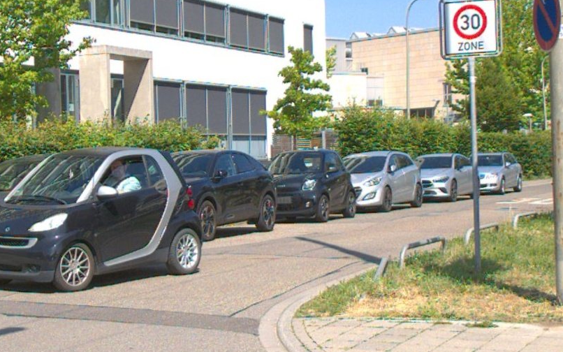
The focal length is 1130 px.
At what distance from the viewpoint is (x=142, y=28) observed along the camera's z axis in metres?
39.0

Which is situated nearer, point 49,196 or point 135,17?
point 49,196

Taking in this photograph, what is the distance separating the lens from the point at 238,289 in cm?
1144

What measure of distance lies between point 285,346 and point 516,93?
60.1 meters

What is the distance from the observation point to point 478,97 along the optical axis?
66.0 m

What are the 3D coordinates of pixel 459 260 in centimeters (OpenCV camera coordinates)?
(192, 88, 1262)

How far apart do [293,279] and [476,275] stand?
6.67ft

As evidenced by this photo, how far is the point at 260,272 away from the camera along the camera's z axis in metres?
12.9

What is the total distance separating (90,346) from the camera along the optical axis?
27.6 ft

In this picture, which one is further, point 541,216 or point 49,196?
point 541,216

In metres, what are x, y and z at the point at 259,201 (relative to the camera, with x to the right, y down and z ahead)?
(-0.42, 0.46, 21.40)

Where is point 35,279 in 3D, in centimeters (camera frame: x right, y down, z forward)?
(-271, 109, 1229)

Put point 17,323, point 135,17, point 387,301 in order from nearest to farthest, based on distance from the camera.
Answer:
1. point 17,323
2. point 387,301
3. point 135,17

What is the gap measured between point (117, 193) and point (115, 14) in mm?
25664

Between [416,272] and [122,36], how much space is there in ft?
91.2

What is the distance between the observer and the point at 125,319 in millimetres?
9480

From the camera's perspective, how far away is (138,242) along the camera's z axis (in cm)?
1344

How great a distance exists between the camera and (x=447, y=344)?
8.24m

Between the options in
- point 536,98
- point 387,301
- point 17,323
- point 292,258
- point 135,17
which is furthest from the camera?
point 536,98

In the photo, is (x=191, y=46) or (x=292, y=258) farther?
(x=191, y=46)

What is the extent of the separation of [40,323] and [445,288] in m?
3.60

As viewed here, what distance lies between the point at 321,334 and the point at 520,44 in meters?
72.2

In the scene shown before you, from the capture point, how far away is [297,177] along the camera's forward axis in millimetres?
24362
